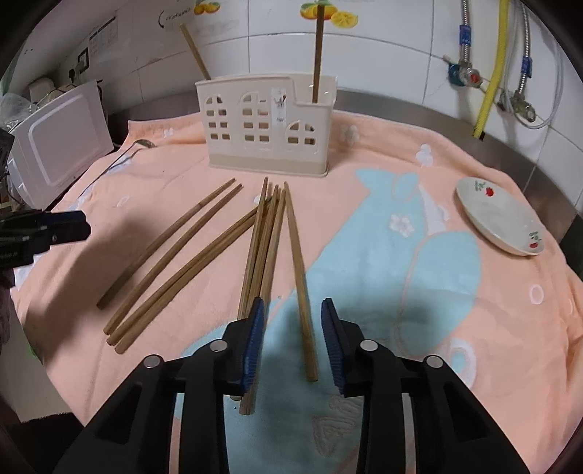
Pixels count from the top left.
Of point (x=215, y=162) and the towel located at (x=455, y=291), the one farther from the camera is point (x=215, y=162).
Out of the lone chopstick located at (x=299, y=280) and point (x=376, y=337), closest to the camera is point (x=376, y=337).
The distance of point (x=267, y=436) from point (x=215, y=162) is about 35.5 cm.
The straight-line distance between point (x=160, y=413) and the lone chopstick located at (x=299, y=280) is 15.2 cm.
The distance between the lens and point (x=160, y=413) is 4.5 cm.
